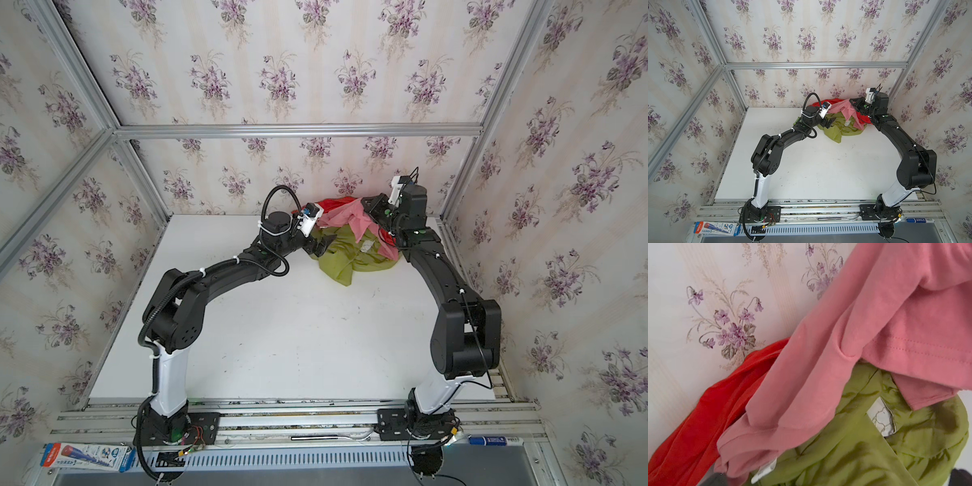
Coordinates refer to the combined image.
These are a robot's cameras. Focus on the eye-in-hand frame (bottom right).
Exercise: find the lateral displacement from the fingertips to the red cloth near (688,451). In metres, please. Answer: Left: 0.201 meters.
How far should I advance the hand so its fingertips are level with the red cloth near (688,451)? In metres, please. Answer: 0.159 meters.
